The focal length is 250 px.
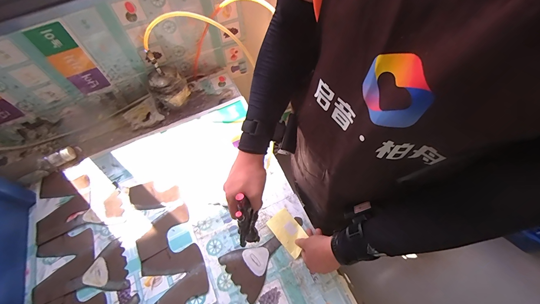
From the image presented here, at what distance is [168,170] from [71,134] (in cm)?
36.3

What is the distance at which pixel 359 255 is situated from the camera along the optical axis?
423 mm

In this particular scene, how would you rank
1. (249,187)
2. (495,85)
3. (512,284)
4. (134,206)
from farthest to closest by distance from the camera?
(512,284) > (134,206) > (249,187) > (495,85)

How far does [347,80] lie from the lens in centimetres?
28.8

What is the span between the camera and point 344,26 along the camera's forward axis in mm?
265

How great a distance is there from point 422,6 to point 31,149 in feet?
3.463

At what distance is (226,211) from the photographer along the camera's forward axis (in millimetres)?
664

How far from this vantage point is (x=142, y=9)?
0.660 metres

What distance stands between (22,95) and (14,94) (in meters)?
0.016

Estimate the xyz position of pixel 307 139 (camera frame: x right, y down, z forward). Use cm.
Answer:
(6.3, -2.1, 42.4)

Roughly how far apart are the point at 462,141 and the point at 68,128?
1.000 metres

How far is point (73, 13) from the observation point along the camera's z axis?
0.601m

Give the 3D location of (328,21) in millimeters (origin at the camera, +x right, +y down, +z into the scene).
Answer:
(68, -151, 289)

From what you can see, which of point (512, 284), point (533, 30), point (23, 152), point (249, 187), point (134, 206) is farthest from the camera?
point (512, 284)

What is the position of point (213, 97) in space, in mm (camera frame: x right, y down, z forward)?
(-191, -187, 855)

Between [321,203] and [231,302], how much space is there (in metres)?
0.307

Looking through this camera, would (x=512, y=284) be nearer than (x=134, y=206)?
No

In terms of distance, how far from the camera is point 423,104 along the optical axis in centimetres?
22.2

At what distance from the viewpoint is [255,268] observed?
0.594 m

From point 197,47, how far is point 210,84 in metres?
0.127

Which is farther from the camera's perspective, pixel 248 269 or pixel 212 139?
pixel 212 139

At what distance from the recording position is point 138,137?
0.790 metres
